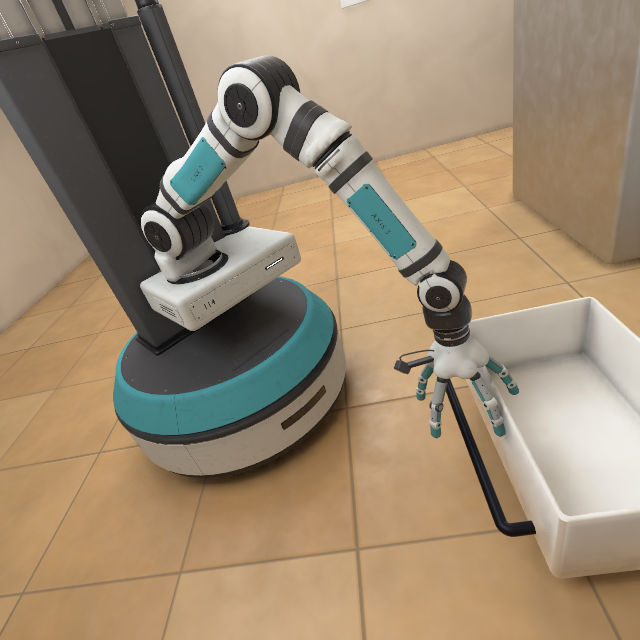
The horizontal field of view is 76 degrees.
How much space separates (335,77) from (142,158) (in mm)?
2305

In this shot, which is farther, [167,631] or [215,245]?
[215,245]

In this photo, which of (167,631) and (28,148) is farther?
(28,148)

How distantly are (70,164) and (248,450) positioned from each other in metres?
0.68

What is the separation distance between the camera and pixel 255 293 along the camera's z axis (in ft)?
3.80

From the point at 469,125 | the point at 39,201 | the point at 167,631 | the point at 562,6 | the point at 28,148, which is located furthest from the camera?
the point at 469,125

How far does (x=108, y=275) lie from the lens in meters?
0.94

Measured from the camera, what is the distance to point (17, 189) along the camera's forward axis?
238.8 cm

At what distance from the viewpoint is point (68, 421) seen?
1.32 m

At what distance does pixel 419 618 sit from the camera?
2.133ft

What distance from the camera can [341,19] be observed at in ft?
8.41

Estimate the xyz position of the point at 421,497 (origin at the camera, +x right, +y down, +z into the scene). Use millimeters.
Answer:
(203, 354, 814)

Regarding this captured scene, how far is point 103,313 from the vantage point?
77.85 inches

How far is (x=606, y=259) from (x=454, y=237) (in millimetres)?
567

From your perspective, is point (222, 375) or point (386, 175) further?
point (386, 175)

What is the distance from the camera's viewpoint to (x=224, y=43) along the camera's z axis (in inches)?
103.64

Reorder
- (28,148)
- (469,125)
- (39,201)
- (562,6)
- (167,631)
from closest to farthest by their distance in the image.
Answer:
1. (167,631)
2. (28,148)
3. (562,6)
4. (39,201)
5. (469,125)

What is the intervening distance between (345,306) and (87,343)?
1137mm

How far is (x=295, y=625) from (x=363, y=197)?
27.87 inches

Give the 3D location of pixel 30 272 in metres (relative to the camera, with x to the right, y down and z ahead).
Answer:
(-1.673, -0.274, 2.355)

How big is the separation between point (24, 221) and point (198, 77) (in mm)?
1436

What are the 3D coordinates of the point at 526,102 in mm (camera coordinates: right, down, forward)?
(802, -845, 1583)

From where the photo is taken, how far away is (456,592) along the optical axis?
0.67 m
